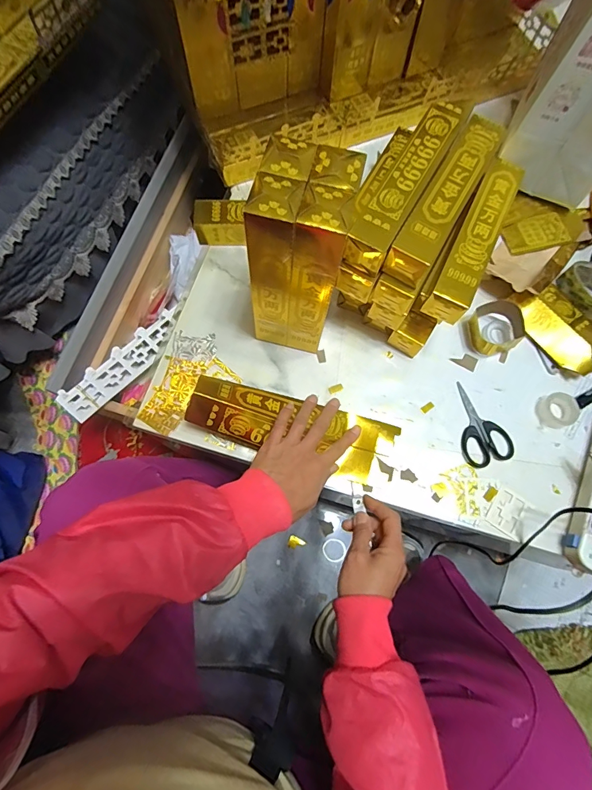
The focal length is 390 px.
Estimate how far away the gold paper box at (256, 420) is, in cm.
48.0
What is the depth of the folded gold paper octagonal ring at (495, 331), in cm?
53.3
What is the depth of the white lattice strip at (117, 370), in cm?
60.4
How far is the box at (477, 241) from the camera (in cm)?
46.4
